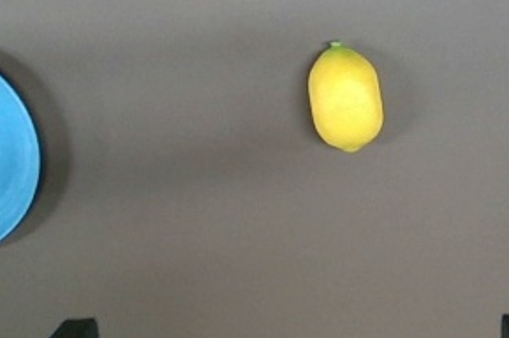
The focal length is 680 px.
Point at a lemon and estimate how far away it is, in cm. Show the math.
Location: (346, 99)
Edges: (337, 43), (353, 151)
Size in the image = √((353 − 337)² + (151 − 43)²) = 109 px
Actual size ≈ 9.1 cm
Distance = focal length × actual size ÷ size in the image = 680 × 9.1 ÷ 109 = 56.8 cm
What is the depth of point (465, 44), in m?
0.598
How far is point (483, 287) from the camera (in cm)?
64.1
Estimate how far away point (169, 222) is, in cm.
63.0
